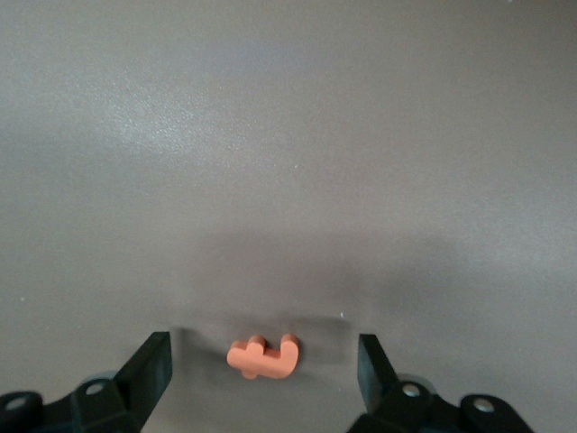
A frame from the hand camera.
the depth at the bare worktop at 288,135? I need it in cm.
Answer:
15.5 cm
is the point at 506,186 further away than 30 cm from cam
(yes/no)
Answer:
No
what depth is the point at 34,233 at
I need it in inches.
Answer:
6.2 in
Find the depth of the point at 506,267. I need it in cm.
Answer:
15.7 cm
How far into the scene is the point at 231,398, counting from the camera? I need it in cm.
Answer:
16.1 cm
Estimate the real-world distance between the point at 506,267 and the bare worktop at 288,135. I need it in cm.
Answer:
11.5 cm
